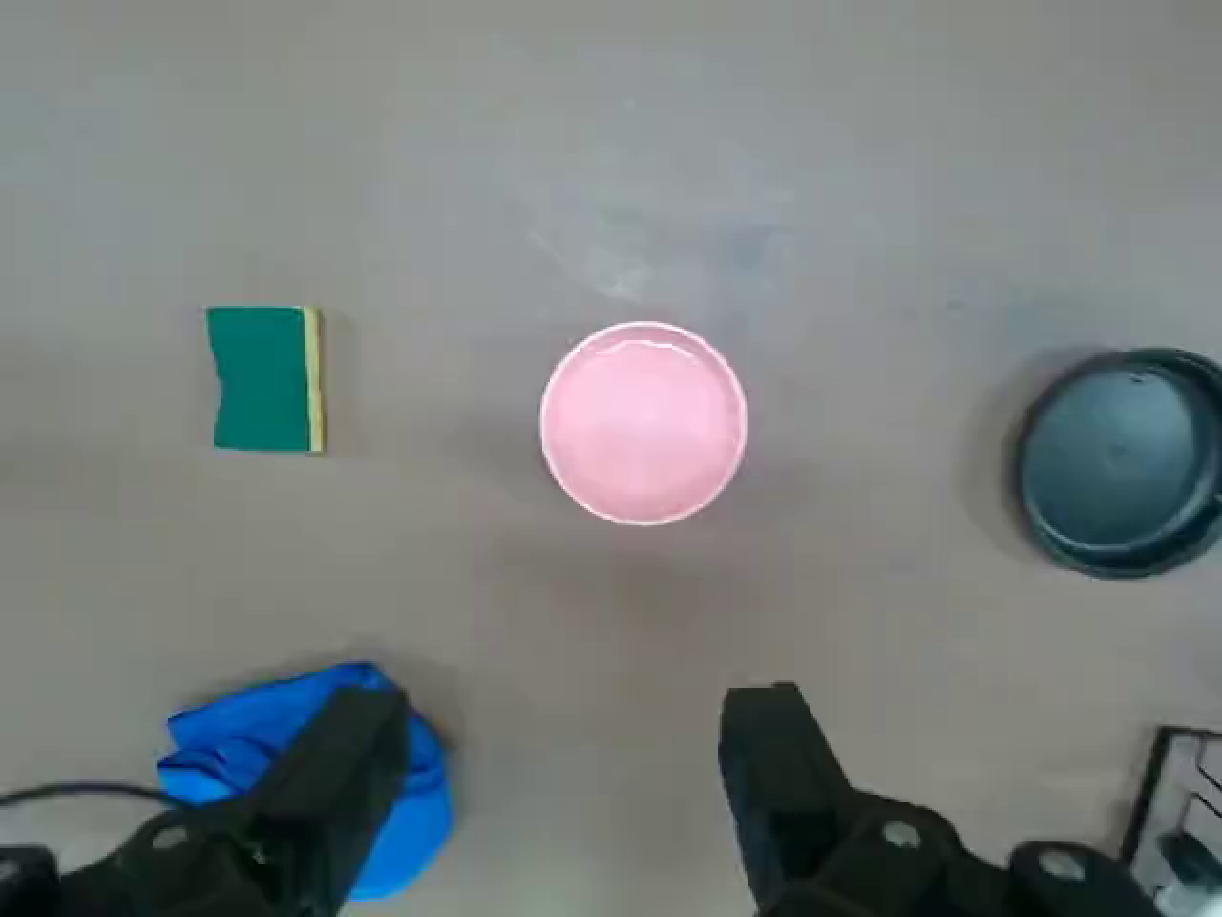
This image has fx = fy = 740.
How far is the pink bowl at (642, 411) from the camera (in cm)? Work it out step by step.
True size: about 13.6 cm
Edges: (541, 423), (747, 423)
Size in the image = 747 - 541 = 206 px
Depth = focal length * true size / size in the image = 740 * 13.6 / 206 = 48.9 cm
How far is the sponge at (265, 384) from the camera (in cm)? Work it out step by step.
True size: about 10.0 cm
Edges: (262, 306), (268, 450)
Size in the image = sqrt((268 - 262)^2 + (450 - 306)^2) = 144 px
Depth = focal length * true size / size in the image = 740 * 10.0 / 144 = 51.4 cm
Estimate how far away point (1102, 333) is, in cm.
51.5
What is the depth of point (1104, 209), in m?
0.497
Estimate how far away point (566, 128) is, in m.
0.495
